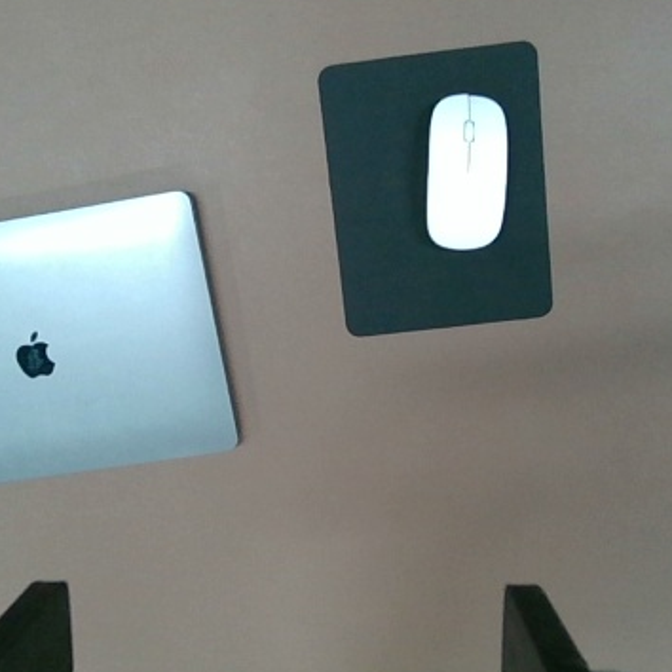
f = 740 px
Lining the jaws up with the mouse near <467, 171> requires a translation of 10.9 centimetres right and 15.5 centimetres up.
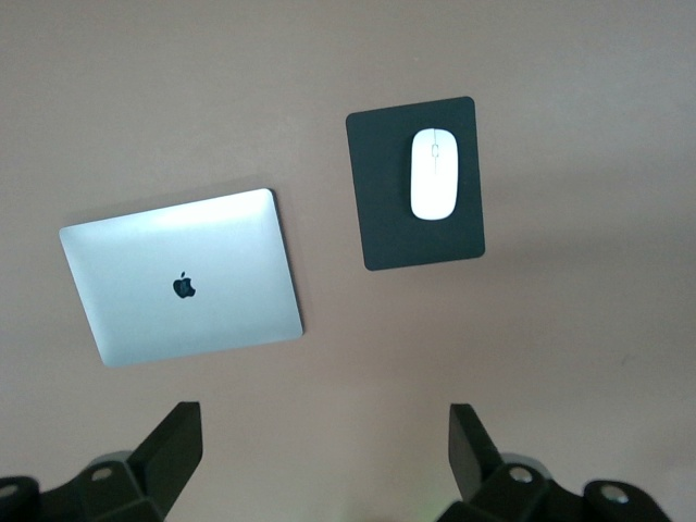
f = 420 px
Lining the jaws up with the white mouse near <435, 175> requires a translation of 11.4 centimetres right and 14.2 centimetres up.
